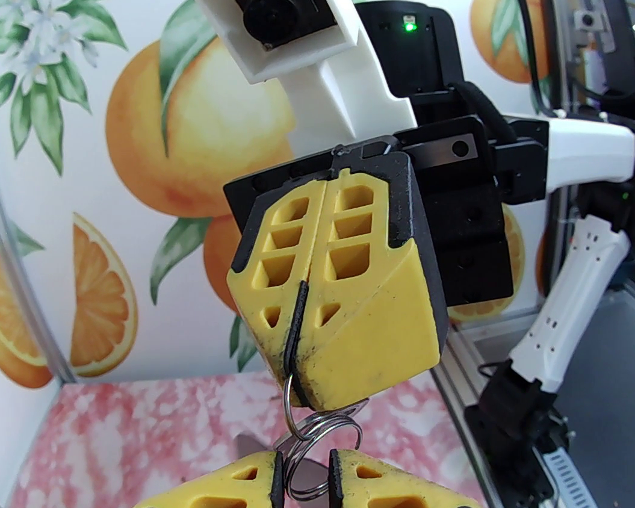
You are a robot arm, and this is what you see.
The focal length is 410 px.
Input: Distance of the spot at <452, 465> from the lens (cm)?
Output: The depth is 45.8 cm.
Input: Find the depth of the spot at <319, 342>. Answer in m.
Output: Depth: 0.080 m.
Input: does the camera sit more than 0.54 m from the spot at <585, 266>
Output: no
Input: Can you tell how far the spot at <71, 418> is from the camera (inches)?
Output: Roughly 22.9 in.
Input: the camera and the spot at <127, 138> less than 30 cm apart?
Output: no
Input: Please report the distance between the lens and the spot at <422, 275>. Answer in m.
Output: About 0.090 m from the camera.
